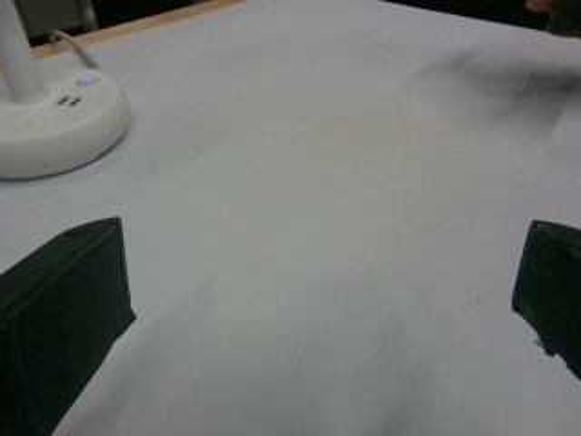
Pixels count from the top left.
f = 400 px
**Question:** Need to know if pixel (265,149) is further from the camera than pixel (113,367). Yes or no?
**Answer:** Yes.

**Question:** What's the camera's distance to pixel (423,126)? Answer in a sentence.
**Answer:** The distance between the camera and pixel (423,126) comes out to 31.7 cm.

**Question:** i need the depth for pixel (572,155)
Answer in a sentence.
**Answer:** The z-distance from the camera to pixel (572,155) is 29.3 cm.

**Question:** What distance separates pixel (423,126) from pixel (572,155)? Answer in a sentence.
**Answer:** Measured in 3D, the distance from pixel (423,126) to pixel (572,155) is 10.8 cm.

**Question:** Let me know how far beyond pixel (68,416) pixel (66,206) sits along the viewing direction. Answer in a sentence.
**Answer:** Along the optical axis, pixel (66,206) lies beyond pixel (68,416) by 8.6 cm.

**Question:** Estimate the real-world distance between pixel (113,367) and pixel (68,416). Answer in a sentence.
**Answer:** Pixel (68,416) lies at a distance from pixel (113,367) of about 2.2 cm.

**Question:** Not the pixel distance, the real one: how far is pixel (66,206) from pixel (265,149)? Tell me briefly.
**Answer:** Straight-line distance, pixel (66,206) to pixel (265,149): 13.3 cm.

